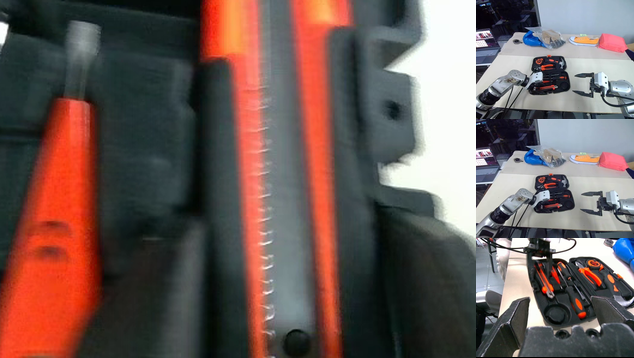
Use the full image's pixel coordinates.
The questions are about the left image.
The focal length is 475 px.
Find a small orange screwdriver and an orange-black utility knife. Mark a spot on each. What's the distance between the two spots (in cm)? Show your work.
Small orange screwdriver: pixel (42, 304), depth ≈ 7.9 cm
Orange-black utility knife: pixel (289, 211), depth ≈ 9.6 cm
Offset across the image ≈ 4.5 cm
Depth offset = 9.6 − 7.9 = 1.7 cm
Distance = √(offset across the image² + depth offset²) = √(4.5² + 1.7²) = 4.8 cm
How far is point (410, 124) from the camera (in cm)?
10.4
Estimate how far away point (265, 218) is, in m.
0.095
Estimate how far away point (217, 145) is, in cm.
9.8
